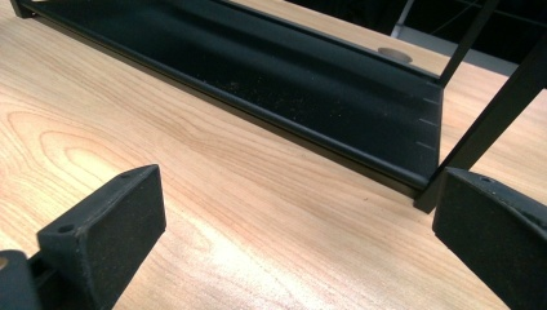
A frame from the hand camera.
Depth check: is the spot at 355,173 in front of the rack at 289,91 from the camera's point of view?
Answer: yes
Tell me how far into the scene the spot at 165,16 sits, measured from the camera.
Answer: It's roughly 21.8 centimeters from the lens.
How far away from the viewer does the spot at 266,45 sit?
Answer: Approximately 20.8 centimeters.
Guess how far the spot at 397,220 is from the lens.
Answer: It's roughly 11.4 centimeters from the lens.
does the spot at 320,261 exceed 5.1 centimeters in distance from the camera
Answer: yes
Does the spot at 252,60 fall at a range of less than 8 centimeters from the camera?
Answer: no
